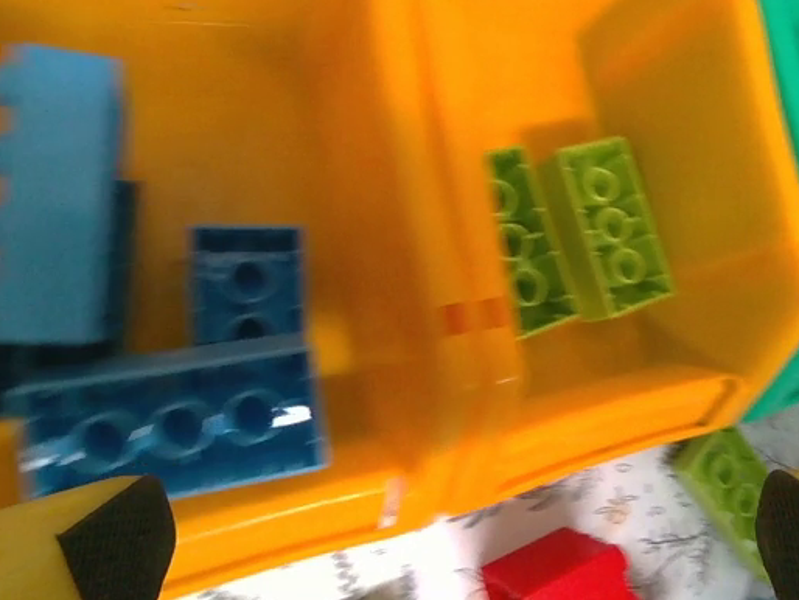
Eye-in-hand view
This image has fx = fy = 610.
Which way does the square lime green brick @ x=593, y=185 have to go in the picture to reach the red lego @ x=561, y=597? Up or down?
down
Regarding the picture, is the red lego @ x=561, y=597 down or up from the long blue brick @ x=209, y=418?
down
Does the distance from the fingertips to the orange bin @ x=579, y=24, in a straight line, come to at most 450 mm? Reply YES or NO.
YES
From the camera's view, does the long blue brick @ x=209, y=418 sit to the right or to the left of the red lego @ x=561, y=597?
left
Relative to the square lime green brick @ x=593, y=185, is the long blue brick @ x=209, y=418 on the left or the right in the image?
left
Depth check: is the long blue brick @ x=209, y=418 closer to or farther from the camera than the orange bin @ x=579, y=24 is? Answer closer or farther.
closer
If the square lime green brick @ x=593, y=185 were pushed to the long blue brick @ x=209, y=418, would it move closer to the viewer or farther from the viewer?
closer
